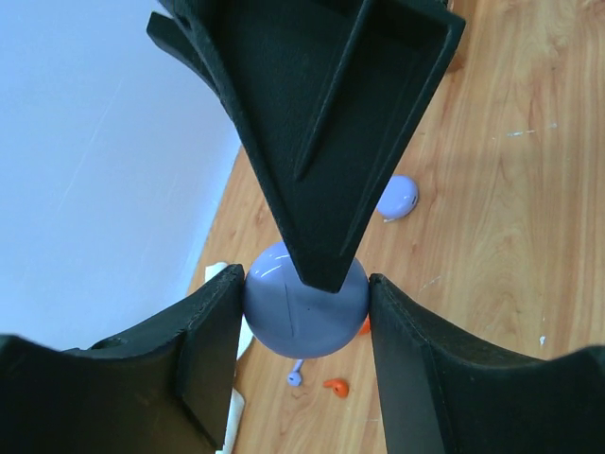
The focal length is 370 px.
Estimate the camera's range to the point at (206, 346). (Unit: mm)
approx. 94 mm
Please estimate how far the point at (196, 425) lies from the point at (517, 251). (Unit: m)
approx. 0.300 m
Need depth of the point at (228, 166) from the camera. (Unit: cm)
approx. 77.7 cm
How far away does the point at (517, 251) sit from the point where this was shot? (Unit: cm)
approx. 30.7 cm
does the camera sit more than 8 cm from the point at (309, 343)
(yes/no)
yes
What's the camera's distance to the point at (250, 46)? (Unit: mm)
approx. 93 mm
